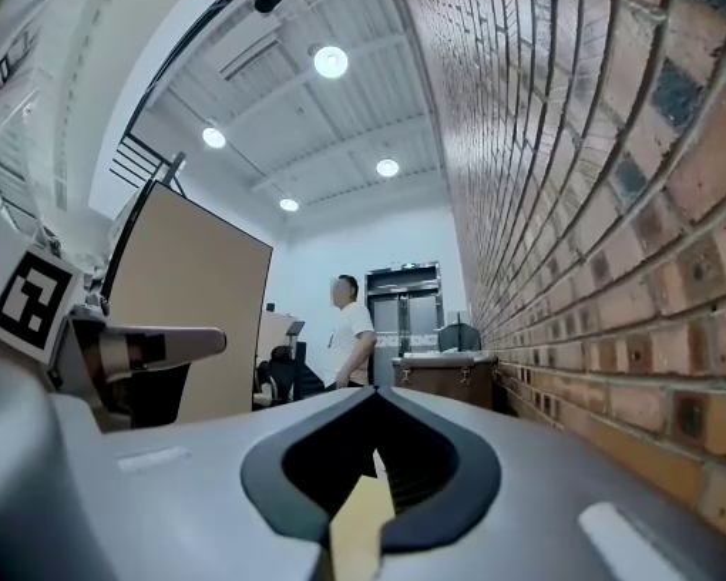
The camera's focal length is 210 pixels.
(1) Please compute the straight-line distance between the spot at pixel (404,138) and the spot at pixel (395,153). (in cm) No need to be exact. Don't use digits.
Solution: forty-eight centimetres
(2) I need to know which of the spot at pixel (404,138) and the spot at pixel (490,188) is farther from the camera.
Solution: the spot at pixel (404,138)
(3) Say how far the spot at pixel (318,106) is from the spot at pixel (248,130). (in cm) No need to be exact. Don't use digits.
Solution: one hundred seventy-three centimetres
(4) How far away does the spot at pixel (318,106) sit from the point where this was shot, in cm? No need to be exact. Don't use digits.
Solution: three hundred fifty-nine centimetres
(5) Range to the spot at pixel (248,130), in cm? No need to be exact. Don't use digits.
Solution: three hundred ninety-four centimetres
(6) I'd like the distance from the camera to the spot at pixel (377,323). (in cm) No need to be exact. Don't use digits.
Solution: four hundred ninety-one centimetres
